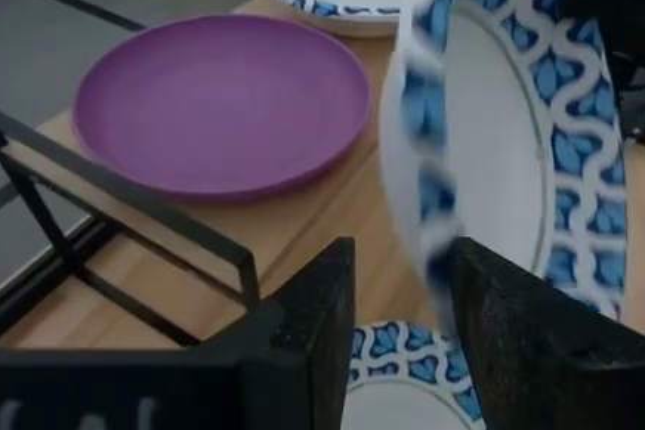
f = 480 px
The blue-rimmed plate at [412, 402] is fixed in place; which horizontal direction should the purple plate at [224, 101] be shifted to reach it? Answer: right
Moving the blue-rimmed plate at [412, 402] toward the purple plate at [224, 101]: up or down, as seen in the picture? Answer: up
